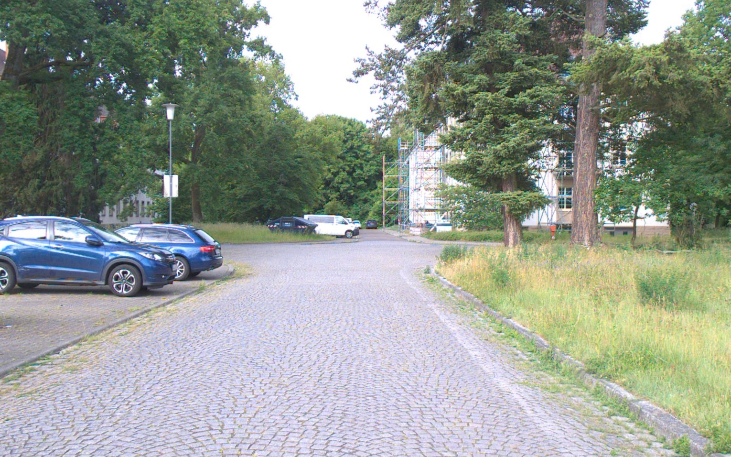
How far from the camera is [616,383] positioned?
735 centimetres

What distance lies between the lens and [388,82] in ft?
111

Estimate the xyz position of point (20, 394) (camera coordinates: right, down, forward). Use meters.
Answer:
(-3.31, 1.52, 7.42)

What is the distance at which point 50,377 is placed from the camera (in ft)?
26.4

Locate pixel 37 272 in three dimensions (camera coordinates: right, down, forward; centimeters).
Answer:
(-683, 88, 1611)

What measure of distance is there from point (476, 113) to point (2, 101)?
2042cm

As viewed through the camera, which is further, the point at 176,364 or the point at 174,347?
the point at 174,347

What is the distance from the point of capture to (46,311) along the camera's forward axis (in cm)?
1374

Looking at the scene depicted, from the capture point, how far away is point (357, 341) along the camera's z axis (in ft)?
32.5

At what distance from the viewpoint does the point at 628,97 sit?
24646 millimetres

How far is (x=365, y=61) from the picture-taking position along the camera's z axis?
109 ft

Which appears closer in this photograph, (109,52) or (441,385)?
(441,385)

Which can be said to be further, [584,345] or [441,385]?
[584,345]

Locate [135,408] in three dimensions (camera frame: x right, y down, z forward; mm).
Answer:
(-1908, 1421, 6423)

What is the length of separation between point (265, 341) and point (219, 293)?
7817 millimetres

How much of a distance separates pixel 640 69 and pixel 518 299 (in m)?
10.8

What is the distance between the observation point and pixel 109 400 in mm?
6629

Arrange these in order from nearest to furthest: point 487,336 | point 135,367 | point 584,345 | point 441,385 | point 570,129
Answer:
1. point 441,385
2. point 135,367
3. point 584,345
4. point 487,336
5. point 570,129

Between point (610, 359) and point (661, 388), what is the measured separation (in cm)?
119

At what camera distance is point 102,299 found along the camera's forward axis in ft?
51.3

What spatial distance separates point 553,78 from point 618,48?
625 centimetres

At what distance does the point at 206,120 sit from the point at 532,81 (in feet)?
146

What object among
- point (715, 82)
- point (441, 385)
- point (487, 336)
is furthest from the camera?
point (715, 82)
